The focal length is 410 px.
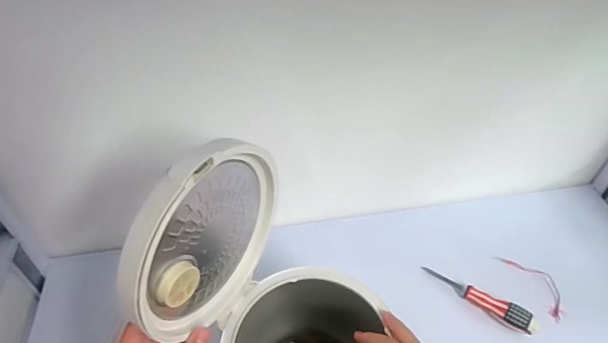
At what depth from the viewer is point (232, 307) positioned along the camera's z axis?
0.49 m

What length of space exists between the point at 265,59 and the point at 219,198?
51.0cm

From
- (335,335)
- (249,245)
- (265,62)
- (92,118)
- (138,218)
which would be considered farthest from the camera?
(265,62)

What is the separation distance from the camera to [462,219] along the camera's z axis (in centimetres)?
85.5

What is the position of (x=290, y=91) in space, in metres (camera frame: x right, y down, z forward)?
(-0.030, -0.171, 0.888)

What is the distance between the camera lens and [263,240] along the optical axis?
0.50m

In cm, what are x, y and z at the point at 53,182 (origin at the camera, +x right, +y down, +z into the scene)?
(-41.4, 1.8, 68.3)

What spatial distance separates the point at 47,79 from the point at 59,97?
0.106 ft

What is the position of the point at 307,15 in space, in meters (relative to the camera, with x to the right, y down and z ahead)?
(0.008, -0.316, 0.840)

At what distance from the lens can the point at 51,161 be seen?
67.3 centimetres

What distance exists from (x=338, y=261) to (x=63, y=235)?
20.93 inches

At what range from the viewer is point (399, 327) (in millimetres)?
477

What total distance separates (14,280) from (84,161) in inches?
8.40

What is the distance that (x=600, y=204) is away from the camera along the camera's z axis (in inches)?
34.56

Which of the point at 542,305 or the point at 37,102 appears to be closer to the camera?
the point at 37,102

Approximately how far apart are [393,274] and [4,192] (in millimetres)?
710

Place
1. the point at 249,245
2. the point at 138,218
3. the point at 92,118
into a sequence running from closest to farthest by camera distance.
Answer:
the point at 138,218, the point at 249,245, the point at 92,118

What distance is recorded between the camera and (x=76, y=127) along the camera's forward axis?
68.6cm

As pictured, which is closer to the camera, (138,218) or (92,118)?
(138,218)

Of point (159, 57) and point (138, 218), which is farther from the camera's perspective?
point (159, 57)

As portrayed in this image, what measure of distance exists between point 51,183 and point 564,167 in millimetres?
1007

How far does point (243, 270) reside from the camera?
0.49 meters

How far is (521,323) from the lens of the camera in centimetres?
65.0
